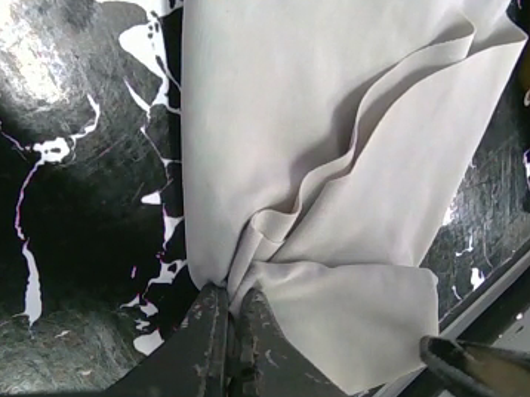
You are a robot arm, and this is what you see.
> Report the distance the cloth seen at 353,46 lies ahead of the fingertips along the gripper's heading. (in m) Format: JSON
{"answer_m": 0.04}
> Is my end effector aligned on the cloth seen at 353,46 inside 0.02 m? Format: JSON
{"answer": false}
